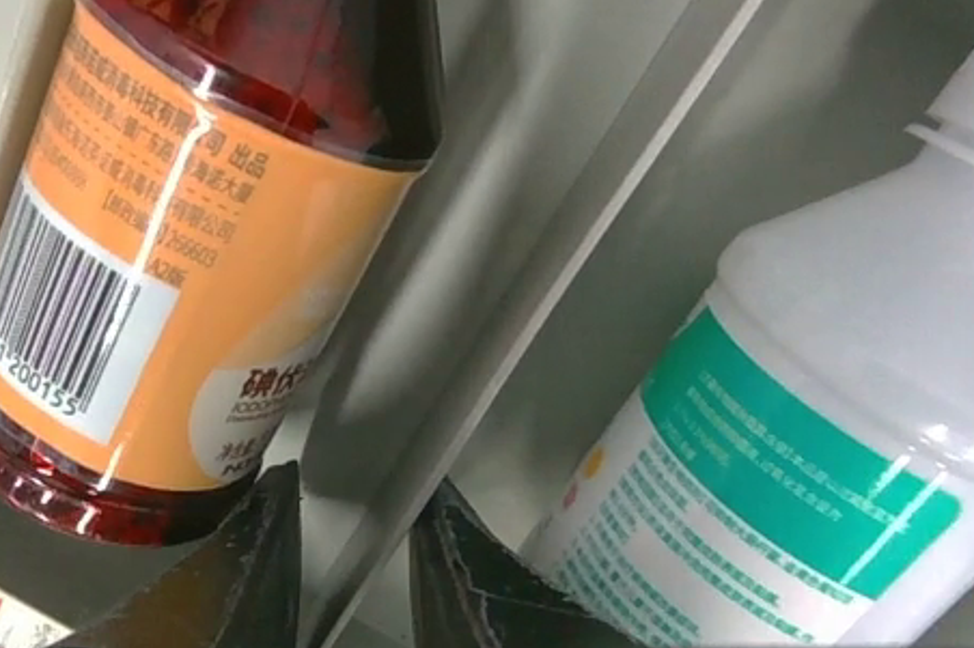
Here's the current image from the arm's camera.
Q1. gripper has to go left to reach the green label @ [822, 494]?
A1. no

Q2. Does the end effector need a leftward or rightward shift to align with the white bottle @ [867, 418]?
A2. Confirmed: right.

